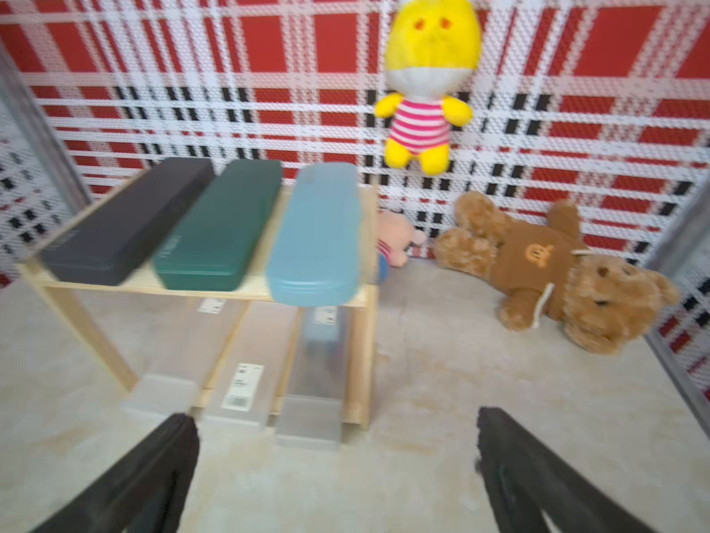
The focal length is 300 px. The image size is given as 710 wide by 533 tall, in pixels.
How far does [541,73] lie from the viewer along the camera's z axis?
452 mm

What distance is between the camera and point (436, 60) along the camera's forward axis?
1.183 ft

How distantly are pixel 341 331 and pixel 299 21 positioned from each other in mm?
433

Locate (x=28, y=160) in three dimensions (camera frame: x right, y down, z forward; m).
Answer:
(-0.703, -0.212, 0.590)

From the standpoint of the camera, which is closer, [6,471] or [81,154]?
[6,471]

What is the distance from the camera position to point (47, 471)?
1.072 ft

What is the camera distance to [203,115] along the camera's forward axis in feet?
1.789

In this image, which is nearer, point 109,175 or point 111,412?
point 111,412

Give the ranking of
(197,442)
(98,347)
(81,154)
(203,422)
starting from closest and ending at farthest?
(197,442), (98,347), (203,422), (81,154)

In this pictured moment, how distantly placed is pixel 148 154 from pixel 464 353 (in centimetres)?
70.9

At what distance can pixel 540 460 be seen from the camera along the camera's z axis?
0.074 metres

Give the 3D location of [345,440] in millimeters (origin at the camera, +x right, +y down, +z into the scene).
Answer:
(-13, 200, 375)

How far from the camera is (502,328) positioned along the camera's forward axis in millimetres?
512

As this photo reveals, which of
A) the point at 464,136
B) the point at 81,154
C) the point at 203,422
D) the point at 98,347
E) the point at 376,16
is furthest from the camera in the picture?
the point at 81,154

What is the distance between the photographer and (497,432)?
9.0cm

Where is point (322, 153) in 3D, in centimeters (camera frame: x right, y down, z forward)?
(-6.4, -19.9, 56.6)

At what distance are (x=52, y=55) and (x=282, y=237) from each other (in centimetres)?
62.9

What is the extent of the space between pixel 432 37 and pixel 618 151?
357 millimetres

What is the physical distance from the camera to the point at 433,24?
349 mm

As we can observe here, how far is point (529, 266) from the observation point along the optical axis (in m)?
0.501

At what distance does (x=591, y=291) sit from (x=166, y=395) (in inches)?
22.51

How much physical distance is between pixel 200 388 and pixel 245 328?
9.3 cm

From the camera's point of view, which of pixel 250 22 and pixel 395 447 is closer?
pixel 395 447
